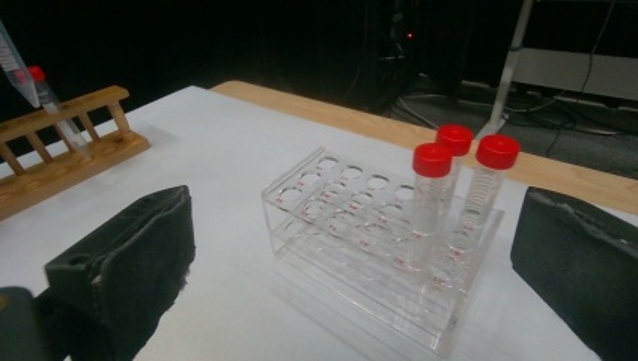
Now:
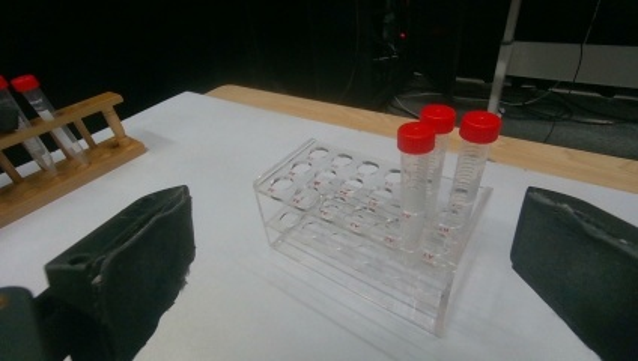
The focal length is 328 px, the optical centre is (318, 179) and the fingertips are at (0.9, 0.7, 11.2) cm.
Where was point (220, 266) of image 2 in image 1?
[222, 272]
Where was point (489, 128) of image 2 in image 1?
[507, 154]
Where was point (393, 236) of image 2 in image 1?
[403, 257]
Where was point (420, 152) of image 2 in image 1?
[436, 176]
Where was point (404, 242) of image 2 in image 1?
[412, 263]
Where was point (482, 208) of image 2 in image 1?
[494, 232]
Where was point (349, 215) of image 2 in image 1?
[358, 230]
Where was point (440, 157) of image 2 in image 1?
[453, 177]
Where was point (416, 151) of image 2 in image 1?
[432, 174]
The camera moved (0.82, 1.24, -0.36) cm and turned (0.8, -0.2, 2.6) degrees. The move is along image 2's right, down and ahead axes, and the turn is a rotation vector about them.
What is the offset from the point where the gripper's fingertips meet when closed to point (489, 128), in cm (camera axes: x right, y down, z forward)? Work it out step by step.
Match in image 1: (507, 154)
Lens distortion: small
Without the rotation = (507, 154) rotated by (-0.8, 0.2, -2.6) degrees = (507, 150)
Disparity in y = 150 − 128 = 22 px
Pixels from centre = 150 − 179 = -29 px
Depth = (focal length × move down − pixels from centre × move ahead) / disparity = (328 × 1.24 − (-29) × (-0.36)) / 22 = (406.72 − 10.44) / 22 = 396.28 / 22 = 18.0 cm
Right of the camera = (x − centre x) × depth / focal length = (489 − 318) × 18.0 / 328 = 9.4 cm
Down from the camera = (y − centre y) × depth / focal length = (128 − 179) × 18.0 / 328 = -2.8 cm
From the fingertips = (right, down, depth) − fingertips = (9.4, -2.8, 18.0) − (0.9, 0.7, 11.2) = (8.5, -3.5, 6.8) cm
Between the fingers? no
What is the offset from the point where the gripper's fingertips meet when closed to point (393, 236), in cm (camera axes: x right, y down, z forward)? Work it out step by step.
Match in image 1: (403, 257)
Lens distortion: small
Without the rotation = (403, 257) rotated by (-0.8, 0.2, -2.6) degrees = (408, 258)
Disparity in y = 258 − 236 = 22 px
Pixels from centre = 258 − 179 = 79 px
Depth = (focal length × move down − pixels from centre × move ahead) / disparity = (328 × 1.24 − 79 × (-0.36)) / 22 = (406.72 − (-28.44)) / 22 = 435.16 / 22 = 19.8 cm
Right of the camera = (x − centre x) × depth / focal length = (393 − 318) × 19.8 / 328 = 4.5 cm
Down from the camera = (y − centre y) × depth / focal length = (236 − 179) × 19.8 / 328 = 3.4 cm
From the fingertips = (right, down, depth) − fingertips = (4.5, 3.4, 19.8) − (0.9, 0.7, 11.2) = (3.6, 2.7, 8.6) cm
Between the fingers? no
